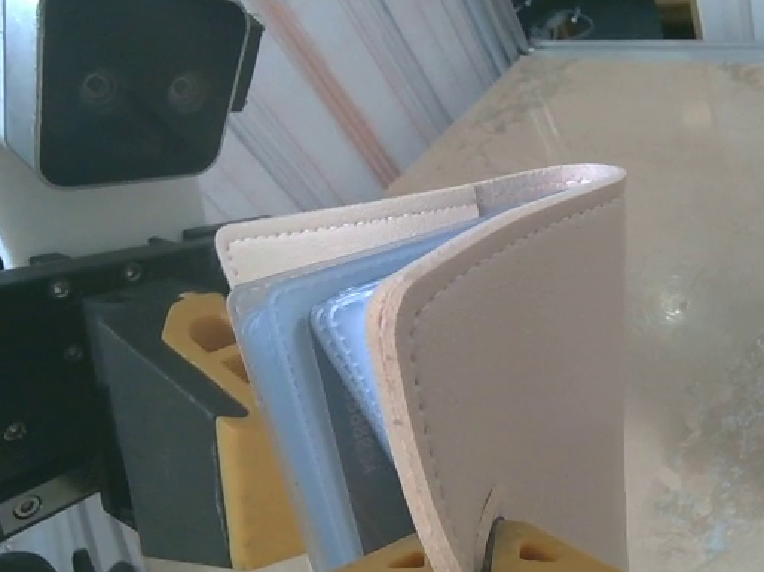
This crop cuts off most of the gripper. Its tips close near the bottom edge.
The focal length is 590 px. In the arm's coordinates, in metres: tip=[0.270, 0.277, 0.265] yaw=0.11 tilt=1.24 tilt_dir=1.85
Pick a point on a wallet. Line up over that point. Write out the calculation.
Wallet: at (431, 338)
Where the gripper would land: (473, 556)
Gap right in the image ≈ 0.011 m, after correcting for the viewing angle (in raw pixels, the point is left of the landing spot)
Gap up in the image ≈ 0.013 m
Image right, in the arm's axes = (cos(yaw), sin(yaw)) = (cos(0.11), sin(0.11)) = (0.994, 0.110)
Image up, in the arm's axes = (-sin(yaw), cos(yaw)) = (-0.110, 0.994)
Move = gap right · image right + gap up · image up = 0.011 · (0.994, 0.110) + 0.013 · (-0.110, 0.994) = (0.010, 0.014) m
Target = tip + move = (0.270, 0.277) + (0.010, 0.014) = (0.280, 0.291) m
Length of the move = √(0.010² + 0.014²) = 0.017 m
Lined up already (within 0.02 m)? 0.017 < 0.02, so yes
